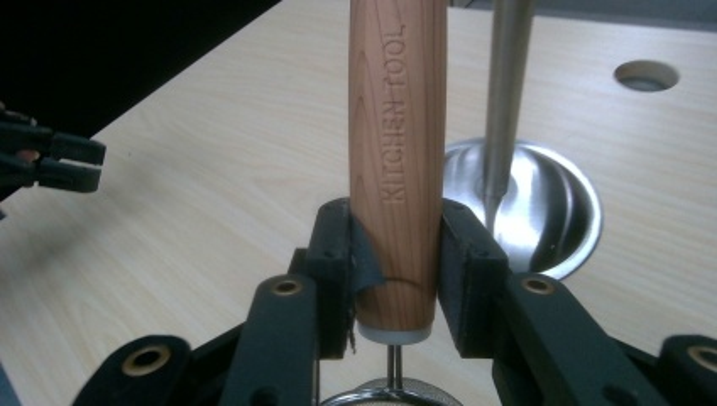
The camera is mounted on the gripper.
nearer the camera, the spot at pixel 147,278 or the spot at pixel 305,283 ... the spot at pixel 305,283
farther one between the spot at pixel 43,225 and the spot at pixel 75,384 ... the spot at pixel 43,225
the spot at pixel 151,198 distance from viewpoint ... 38.0 cm
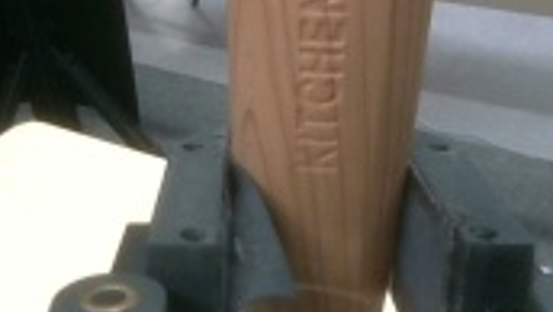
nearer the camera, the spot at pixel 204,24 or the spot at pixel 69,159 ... the spot at pixel 69,159
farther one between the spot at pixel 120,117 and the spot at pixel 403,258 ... the spot at pixel 120,117
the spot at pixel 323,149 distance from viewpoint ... 8.8 cm
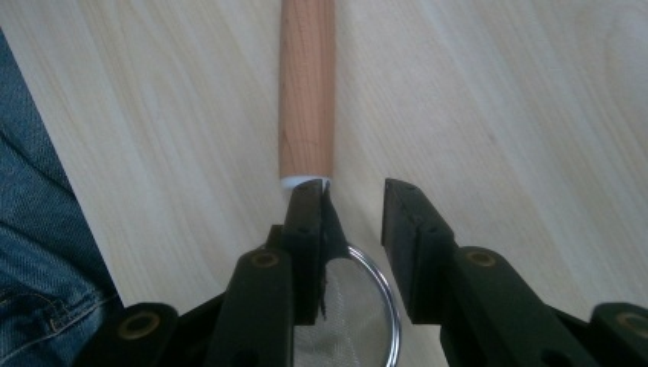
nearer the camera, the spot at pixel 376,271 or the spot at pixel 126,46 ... the spot at pixel 376,271
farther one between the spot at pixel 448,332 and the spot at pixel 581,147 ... the spot at pixel 581,147
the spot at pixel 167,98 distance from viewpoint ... 15.7 cm
